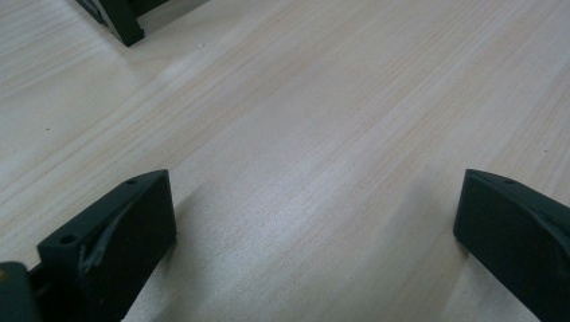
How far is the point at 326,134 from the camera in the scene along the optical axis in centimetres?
14.6

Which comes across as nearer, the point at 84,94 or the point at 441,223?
the point at 441,223

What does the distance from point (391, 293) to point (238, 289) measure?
60mm

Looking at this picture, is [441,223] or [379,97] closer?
[441,223]

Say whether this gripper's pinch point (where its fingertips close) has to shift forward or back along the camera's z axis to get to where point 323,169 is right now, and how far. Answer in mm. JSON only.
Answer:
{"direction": "forward", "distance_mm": 24}

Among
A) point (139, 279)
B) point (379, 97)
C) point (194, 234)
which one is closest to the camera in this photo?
point (139, 279)

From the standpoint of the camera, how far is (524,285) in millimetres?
72

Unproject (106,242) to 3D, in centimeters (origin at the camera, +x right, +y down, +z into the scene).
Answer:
(-3.8, 1.7, 6.2)

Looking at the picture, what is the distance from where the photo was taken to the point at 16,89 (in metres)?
0.159

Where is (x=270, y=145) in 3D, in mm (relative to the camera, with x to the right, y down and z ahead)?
(-7, -8, 143)

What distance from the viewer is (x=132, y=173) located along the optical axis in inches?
5.36

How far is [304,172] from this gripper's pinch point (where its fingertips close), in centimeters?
2.3

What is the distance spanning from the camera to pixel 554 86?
15.9 centimetres

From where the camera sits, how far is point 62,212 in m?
0.128

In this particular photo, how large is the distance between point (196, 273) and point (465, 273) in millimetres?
108

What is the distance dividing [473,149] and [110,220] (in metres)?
0.153

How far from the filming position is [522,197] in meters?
0.072

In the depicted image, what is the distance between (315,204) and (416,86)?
0.089 m

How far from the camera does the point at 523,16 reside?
18.6 cm

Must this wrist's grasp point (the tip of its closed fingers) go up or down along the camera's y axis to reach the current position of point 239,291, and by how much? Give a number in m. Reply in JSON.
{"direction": "down", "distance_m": 0.044}

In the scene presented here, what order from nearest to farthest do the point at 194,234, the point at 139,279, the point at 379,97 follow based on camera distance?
1. the point at 139,279
2. the point at 194,234
3. the point at 379,97

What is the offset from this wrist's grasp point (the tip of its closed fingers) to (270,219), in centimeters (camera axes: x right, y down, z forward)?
(-1.6, 1.8, 1.3)

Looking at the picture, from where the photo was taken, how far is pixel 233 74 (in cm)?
16.4

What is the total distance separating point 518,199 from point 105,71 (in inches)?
7.68

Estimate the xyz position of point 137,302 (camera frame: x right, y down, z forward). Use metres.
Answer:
(-0.047, 0.045, 0.092)

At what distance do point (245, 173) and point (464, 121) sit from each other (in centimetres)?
11.4

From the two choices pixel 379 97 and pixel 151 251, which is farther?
pixel 379 97
